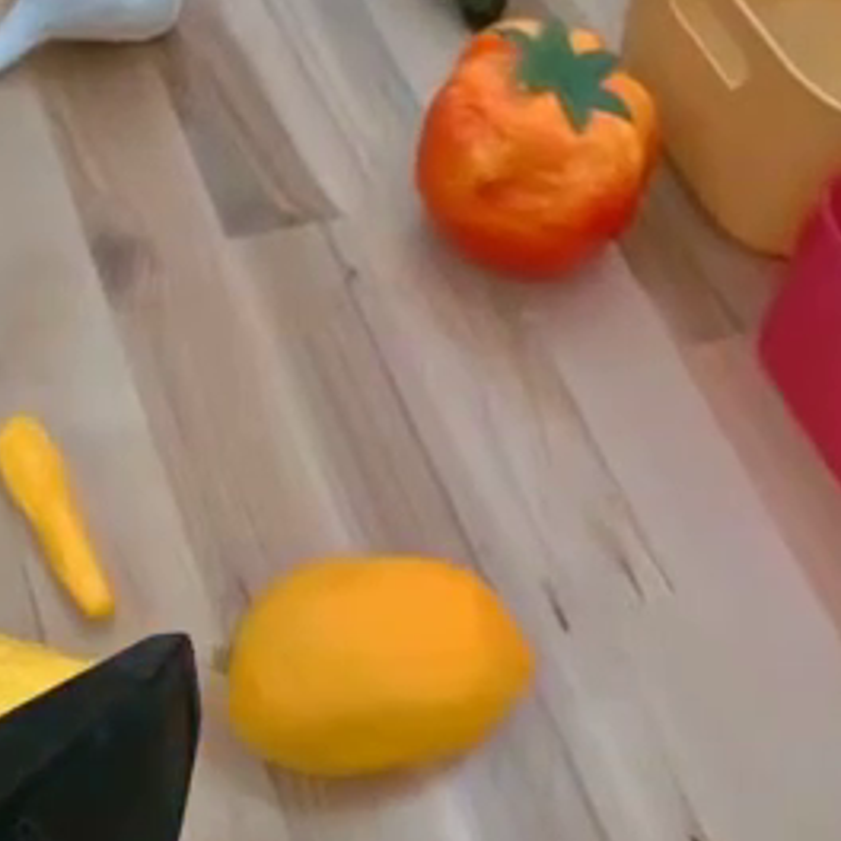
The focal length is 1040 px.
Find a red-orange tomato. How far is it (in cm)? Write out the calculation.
Position in the image: (536, 132)
Endpoints: (493, 267), (579, 31)
Apparent size = √((579 - 493)² + (267 - 31)²) = 251 px
Real size ≈ 8.0 cm
Distance from the camera = focal length · real size / apparent size = 1040 · 8.0 / 251 = 33.1 cm
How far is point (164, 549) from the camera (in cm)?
29.2
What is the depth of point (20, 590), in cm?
27.9
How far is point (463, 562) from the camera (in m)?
0.305
